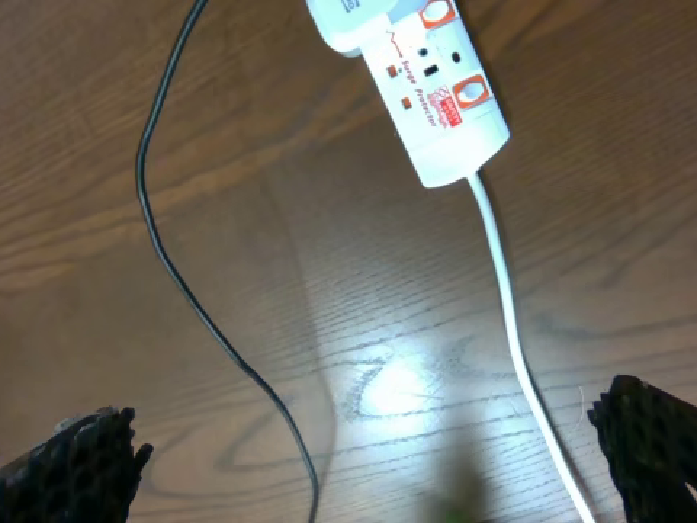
Q1. Give the depth of point x=230, y=115 relative to the camera. Use cm. Format: JSON
A1. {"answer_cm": 36.0}

Q2. In terms of depth, which comes first from the camera: point x=314, y=438 or point x=662, y=371? Format: JSON
A2. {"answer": "point x=662, y=371"}

Q3. Please report the distance between the lens and point x=539, y=285. Use cm. Format: JSON
A3. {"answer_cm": 34.9}

Q4. Depth reading at point x=551, y=227, in cm? Format: JSON
A4. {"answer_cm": 33.7}

